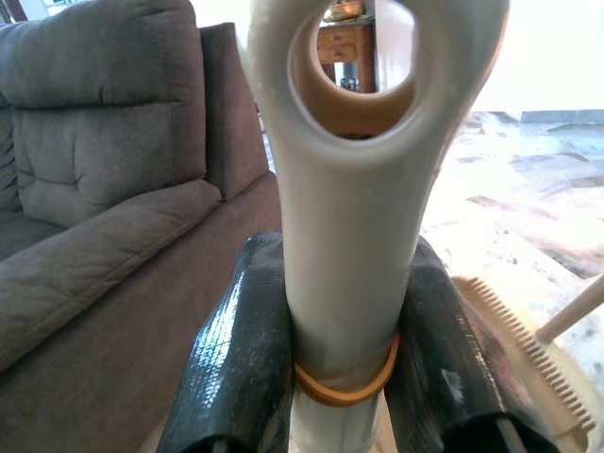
Give me the range from the camera to the spot at pixel (x=394, y=339). I need it in centimeters. Answer: 6.7 cm
In this picture, how far from the camera is the spot at pixel (x=125, y=147)? I need it in centimeters. Answer: 83.0 cm
how far apart the spot at pixel (x=108, y=79) and the spot at pixel (x=373, y=159)
I need it in centimeters. Answer: 91.7 cm
Out of the spot at pixel (x=171, y=159) and the spot at pixel (x=301, y=299), which is closer in? Answer: the spot at pixel (x=301, y=299)
Of the spot at pixel (x=67, y=154) and the spot at pixel (x=108, y=79), which is a longer way from the camera? Answer: the spot at pixel (x=67, y=154)
